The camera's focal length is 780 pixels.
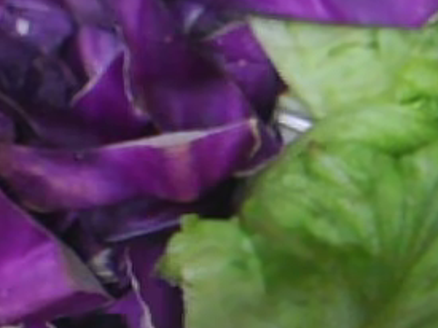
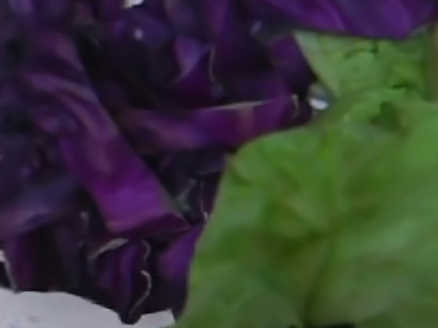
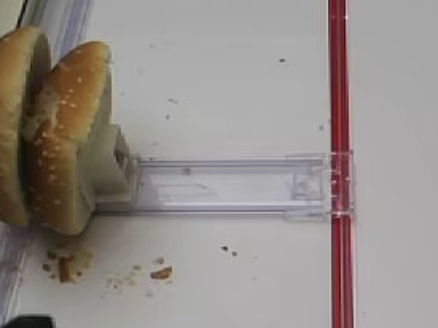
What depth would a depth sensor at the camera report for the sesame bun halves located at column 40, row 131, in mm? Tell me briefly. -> Depth: 345mm.
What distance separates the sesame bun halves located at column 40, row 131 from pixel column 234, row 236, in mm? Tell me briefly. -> approx 109mm
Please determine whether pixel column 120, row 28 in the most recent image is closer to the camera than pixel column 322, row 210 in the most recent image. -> no
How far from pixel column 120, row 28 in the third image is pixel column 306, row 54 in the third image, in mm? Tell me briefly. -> approx 118mm
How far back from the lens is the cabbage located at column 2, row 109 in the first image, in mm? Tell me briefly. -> Depth: 149mm.
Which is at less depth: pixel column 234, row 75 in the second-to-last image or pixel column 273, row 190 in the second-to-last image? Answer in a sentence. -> Pixel column 273, row 190 in the second-to-last image is closer.
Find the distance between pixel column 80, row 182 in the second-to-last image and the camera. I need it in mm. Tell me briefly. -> Around 218mm.
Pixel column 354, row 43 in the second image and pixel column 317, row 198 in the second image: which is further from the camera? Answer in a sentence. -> Pixel column 354, row 43 in the second image is farther.
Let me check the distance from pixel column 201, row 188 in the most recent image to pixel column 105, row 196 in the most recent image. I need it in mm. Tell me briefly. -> Roughly 49mm in a straight line.
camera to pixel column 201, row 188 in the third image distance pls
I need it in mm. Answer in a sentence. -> The camera is 412mm from pixel column 201, row 188 in the third image.
